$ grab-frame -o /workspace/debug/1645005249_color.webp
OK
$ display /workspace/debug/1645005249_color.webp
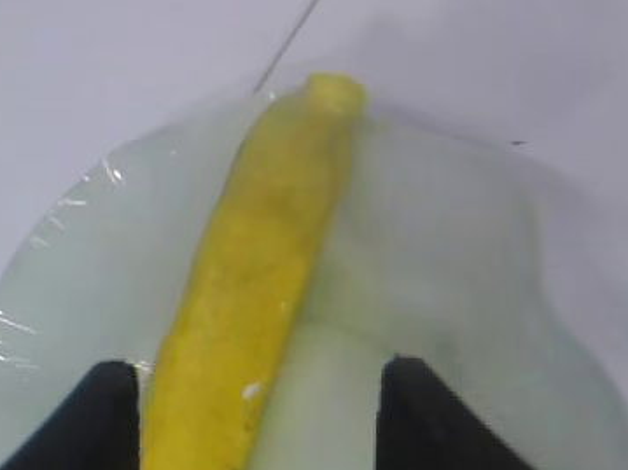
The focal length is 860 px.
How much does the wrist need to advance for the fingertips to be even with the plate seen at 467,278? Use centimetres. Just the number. 14.7
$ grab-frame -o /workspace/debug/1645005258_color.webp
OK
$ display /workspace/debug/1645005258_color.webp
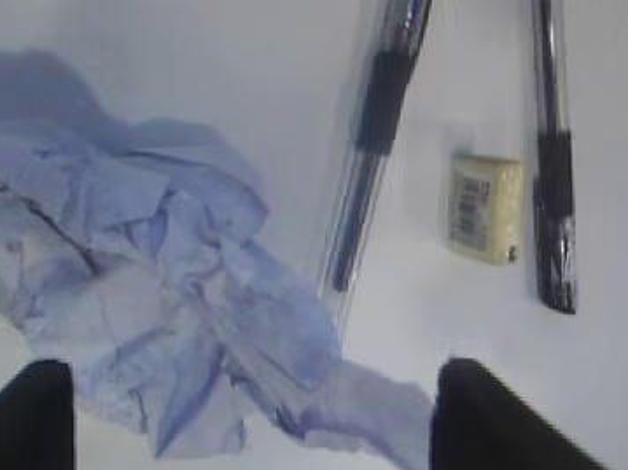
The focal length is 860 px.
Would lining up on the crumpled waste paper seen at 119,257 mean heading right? no
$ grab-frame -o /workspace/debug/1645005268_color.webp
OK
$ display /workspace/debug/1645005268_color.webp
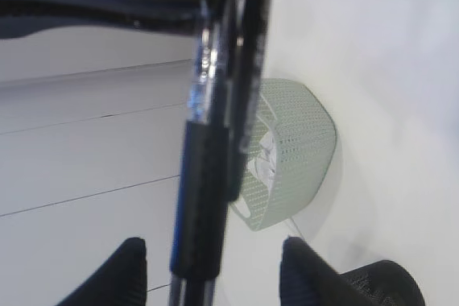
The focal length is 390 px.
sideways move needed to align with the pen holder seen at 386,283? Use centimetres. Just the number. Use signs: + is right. 19.0
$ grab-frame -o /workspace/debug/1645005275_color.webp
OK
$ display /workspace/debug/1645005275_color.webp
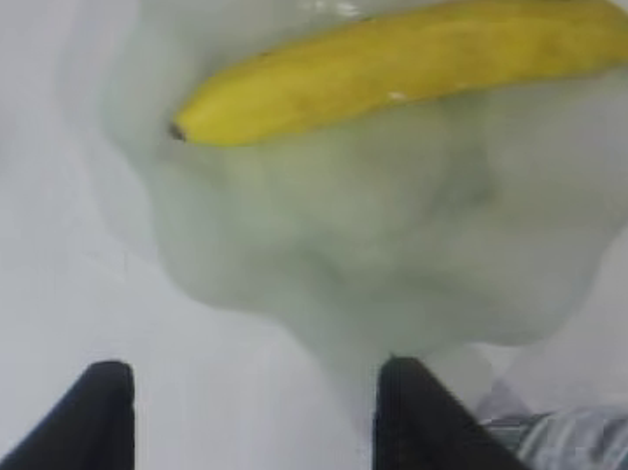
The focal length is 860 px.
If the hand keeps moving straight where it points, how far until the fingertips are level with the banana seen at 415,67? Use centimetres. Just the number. 26.0
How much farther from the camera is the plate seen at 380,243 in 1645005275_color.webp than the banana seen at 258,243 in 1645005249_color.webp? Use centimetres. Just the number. 11.1
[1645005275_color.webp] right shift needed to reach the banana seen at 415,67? yes
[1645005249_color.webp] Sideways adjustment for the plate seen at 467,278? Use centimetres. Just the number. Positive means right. 6.9
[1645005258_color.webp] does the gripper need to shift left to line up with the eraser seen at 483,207 no
